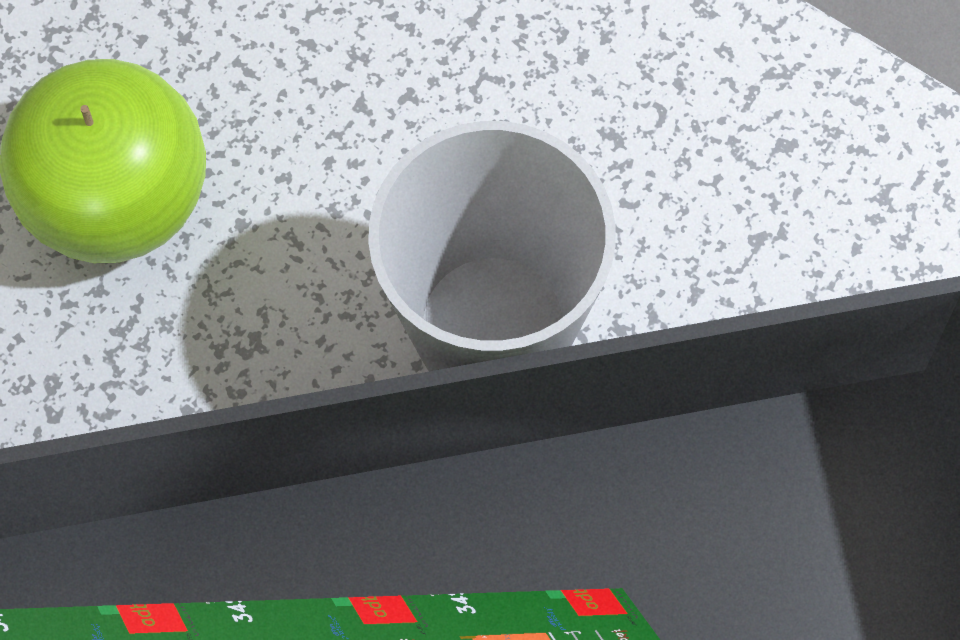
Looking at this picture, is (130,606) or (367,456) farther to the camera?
(367,456)

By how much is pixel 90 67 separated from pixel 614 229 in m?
0.18

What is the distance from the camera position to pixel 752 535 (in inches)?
31.89

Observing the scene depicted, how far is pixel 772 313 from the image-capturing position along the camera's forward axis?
75.8 cm

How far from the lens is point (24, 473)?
0.76m

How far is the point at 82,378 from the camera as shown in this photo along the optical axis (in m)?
0.83

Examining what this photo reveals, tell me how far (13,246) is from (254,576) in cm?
13.8

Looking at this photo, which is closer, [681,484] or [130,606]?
[130,606]

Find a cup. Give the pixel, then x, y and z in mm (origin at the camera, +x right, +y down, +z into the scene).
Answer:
(491, 242), at (4, -25, 832)

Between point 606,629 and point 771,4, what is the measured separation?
243 millimetres

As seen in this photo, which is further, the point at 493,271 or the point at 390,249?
the point at 493,271

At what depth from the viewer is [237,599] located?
804mm

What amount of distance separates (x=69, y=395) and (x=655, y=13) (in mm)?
232

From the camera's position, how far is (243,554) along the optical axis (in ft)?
2.65

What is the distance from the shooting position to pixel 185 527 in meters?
0.81

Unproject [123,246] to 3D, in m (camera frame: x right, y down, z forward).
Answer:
(-0.111, -0.023, 0.811)

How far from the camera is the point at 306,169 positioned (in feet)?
2.81

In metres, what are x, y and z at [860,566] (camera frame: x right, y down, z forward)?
(0.117, 0.076, 0.806)
